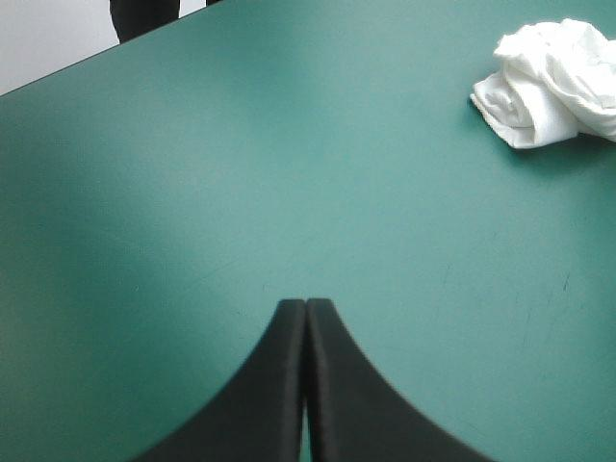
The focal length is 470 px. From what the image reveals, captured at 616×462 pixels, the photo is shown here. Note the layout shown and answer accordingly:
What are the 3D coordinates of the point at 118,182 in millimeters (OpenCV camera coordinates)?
(-199, -27, 515)

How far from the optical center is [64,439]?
404 mm

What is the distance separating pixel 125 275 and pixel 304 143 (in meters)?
0.233

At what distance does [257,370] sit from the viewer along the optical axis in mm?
83

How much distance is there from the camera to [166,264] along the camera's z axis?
474 mm

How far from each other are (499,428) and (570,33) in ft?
1.402

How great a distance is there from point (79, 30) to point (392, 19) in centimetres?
154.5

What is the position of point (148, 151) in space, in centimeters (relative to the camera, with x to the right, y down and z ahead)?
(-17.3, -6.2, 53.2)

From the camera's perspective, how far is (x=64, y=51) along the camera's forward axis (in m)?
1.724

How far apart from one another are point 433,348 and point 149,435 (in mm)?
257

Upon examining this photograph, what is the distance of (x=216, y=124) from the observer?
1.798 ft

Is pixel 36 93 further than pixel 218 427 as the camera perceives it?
Yes

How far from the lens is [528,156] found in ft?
1.723

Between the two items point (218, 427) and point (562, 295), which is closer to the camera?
point (218, 427)

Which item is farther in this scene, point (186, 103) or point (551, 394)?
point (186, 103)

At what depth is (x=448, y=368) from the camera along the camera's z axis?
426 mm

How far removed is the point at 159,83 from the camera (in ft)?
1.887
